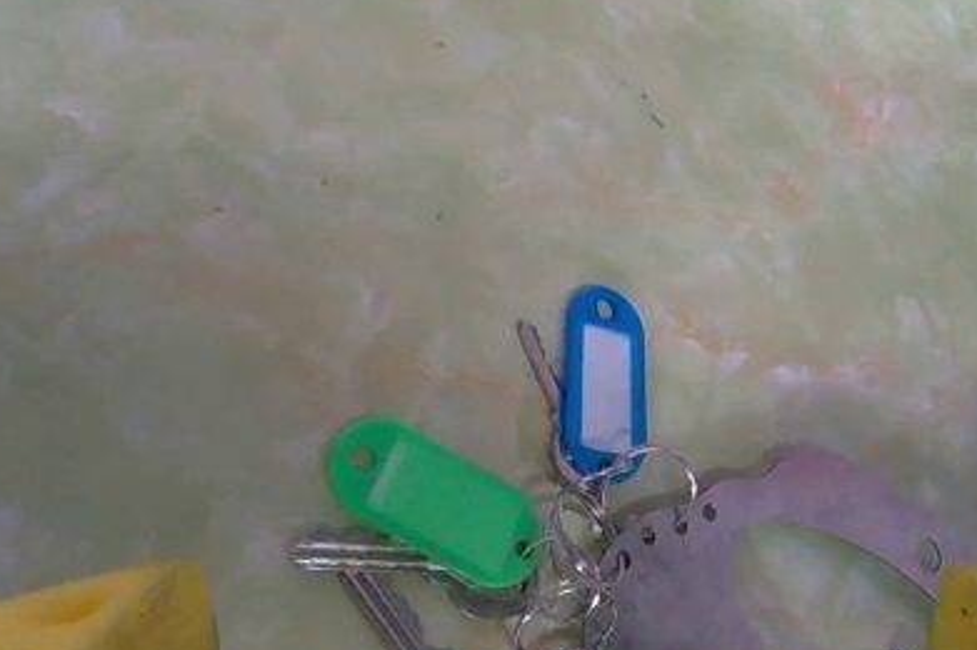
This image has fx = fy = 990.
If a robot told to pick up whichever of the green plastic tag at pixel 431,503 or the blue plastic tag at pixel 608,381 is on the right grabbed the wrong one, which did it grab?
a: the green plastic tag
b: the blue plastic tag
a

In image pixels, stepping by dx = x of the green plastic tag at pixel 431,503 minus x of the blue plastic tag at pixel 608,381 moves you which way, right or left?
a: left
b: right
a

